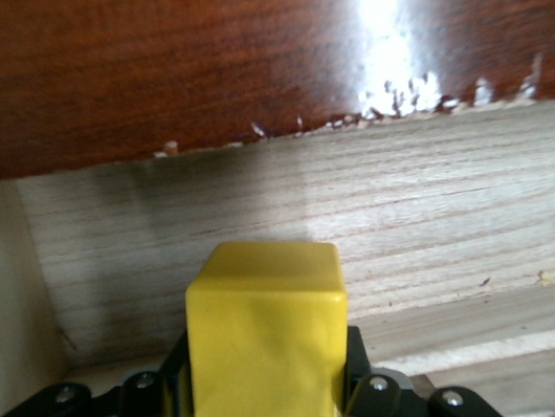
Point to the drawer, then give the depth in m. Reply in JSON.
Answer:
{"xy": [404, 220], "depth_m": 0.190}

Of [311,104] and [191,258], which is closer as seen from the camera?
[311,104]

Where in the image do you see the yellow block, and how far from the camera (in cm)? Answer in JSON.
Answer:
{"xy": [265, 334], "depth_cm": 12.2}

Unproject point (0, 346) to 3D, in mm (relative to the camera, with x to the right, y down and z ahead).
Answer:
(-106, 53, 163)

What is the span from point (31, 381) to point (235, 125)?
15.3cm

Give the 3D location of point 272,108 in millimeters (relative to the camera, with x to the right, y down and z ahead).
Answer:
(-1, -24, 96)

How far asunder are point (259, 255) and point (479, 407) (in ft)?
0.278

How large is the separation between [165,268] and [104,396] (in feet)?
0.256

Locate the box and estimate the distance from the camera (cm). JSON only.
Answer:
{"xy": [227, 43], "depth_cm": 9.4}

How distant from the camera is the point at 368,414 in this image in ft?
0.331

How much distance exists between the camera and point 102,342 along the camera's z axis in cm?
20.0

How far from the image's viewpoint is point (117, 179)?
18.6cm

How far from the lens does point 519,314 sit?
0.580 feet

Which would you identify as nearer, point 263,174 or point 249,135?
point 249,135

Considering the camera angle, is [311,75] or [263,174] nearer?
[311,75]

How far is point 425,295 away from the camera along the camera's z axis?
0.644 feet

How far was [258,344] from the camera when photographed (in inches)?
4.84

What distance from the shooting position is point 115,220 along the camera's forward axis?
18.9 centimetres

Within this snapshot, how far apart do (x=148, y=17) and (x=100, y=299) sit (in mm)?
145

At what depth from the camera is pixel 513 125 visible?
0.597ft
